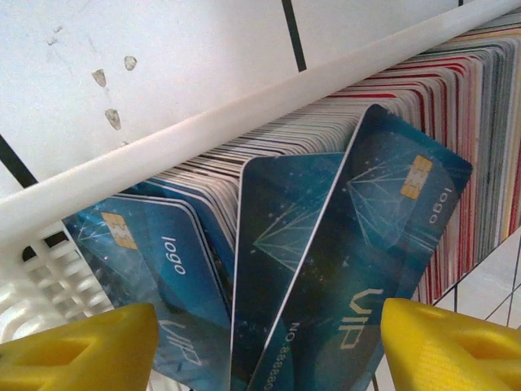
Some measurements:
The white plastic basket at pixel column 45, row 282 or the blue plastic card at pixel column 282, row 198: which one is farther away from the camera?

the white plastic basket

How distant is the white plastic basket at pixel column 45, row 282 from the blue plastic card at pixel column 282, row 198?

8.3 cm

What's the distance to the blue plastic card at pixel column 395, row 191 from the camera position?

8.3 cm

